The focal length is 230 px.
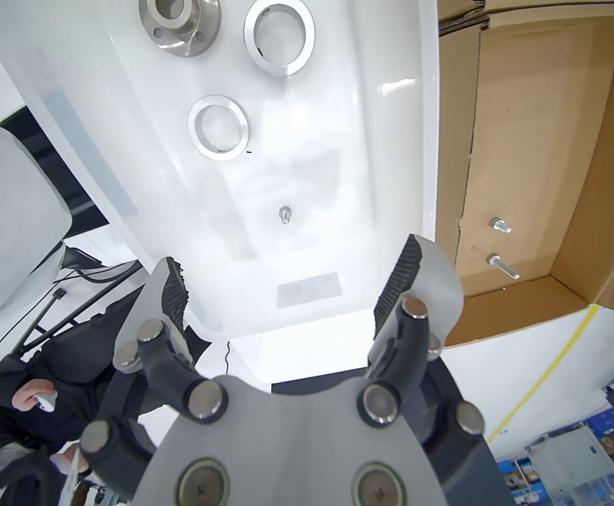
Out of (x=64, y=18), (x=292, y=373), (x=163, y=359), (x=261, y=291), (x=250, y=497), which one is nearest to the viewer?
(x=250, y=497)

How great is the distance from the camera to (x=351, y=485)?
43mm

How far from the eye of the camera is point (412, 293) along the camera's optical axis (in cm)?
8.6

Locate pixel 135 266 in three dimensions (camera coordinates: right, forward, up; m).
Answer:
(-0.668, 0.979, -0.092)

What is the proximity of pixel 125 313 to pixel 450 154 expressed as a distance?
99.0 cm

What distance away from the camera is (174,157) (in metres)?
0.209

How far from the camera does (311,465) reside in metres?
0.046

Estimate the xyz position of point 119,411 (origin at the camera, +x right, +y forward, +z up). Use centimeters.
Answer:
(-5.2, 6.7, -5.1)

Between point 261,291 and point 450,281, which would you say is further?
point 261,291

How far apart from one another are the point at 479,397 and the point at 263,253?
323.0 cm

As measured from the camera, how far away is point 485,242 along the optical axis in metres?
0.267

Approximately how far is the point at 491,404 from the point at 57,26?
378.4cm

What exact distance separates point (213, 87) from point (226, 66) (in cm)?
1.9

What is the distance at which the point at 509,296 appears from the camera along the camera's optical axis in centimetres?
29.6

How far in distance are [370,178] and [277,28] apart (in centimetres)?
14.2

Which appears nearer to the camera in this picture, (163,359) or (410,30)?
(163,359)

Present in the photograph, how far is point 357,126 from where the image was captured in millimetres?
197

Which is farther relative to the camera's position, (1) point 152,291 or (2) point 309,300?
(2) point 309,300

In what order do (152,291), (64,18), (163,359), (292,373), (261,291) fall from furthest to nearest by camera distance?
(292,373) > (261,291) > (64,18) > (152,291) > (163,359)

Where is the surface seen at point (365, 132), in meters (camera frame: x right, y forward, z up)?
(0.065, 0.200, 0.100)

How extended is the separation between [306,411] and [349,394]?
0.012m

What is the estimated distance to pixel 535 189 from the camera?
0.231 meters

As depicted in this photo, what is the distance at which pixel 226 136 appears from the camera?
0.200 m
